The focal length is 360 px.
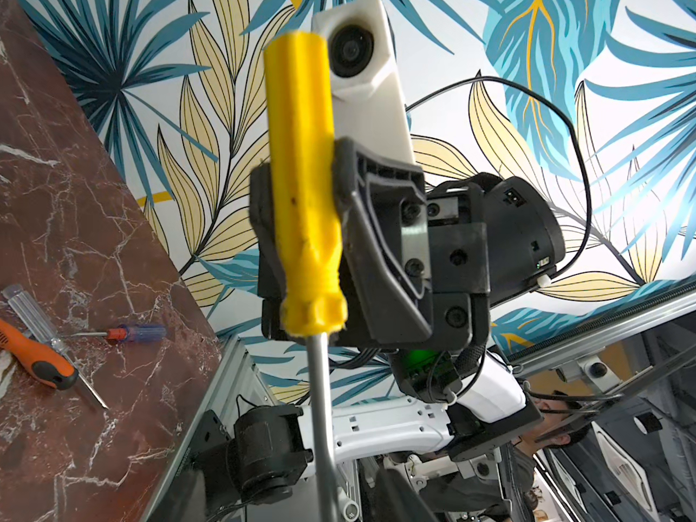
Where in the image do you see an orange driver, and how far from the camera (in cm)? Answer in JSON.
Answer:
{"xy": [28, 352], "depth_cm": 26.8}

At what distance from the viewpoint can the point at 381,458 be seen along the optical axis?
2.859 ft

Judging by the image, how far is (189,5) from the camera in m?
0.558

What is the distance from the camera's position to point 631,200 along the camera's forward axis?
68.3 cm

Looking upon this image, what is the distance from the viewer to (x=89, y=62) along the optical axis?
56.6 cm

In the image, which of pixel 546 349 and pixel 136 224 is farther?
pixel 546 349

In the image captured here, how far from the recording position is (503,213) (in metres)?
0.228

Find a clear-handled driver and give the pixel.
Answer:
(33, 309)

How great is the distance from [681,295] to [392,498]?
0.837 meters

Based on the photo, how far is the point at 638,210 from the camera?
2.257 feet

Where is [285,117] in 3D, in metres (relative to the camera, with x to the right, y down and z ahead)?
(-0.015, -0.031, 0.083)

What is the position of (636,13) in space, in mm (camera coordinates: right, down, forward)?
(397, -325, 605)

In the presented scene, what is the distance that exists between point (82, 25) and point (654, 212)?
984mm

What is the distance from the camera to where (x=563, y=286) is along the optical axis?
71.8cm

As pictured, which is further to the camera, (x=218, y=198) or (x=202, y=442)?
(x=218, y=198)

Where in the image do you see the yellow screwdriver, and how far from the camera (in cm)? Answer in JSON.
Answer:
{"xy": [299, 140], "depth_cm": 8.3}

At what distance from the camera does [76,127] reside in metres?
0.488

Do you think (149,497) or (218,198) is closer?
(149,497)

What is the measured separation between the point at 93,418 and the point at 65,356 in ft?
0.211

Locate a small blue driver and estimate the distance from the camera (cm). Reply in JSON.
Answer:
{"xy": [135, 332], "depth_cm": 40.7}

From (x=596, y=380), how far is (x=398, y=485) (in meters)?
0.770
